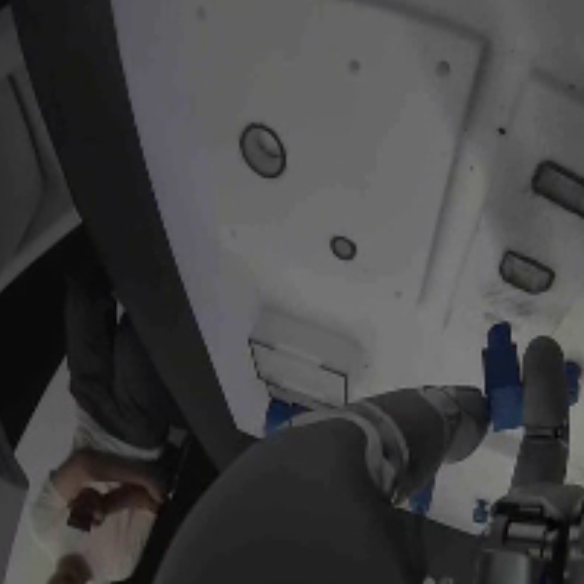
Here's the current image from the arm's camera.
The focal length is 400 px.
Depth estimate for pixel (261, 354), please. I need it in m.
0.257
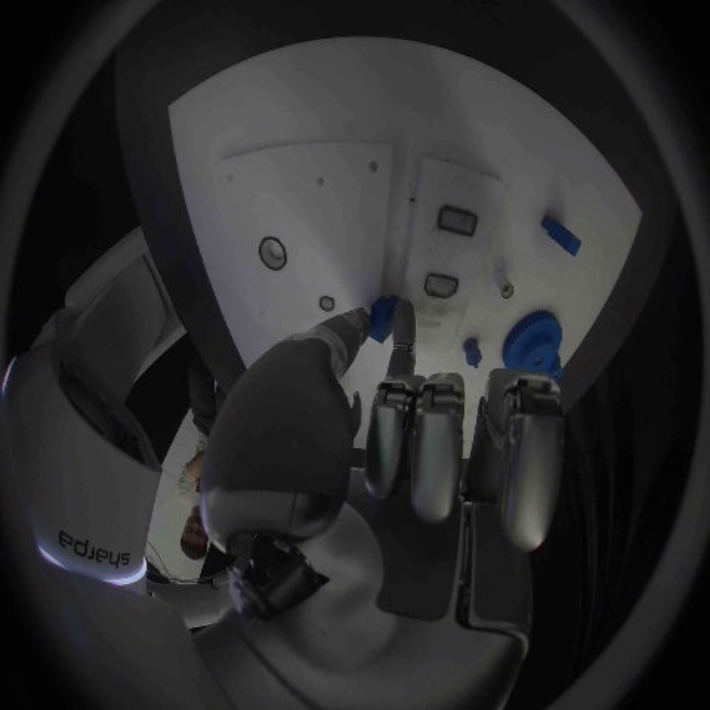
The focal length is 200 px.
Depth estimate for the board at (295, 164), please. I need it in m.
0.091
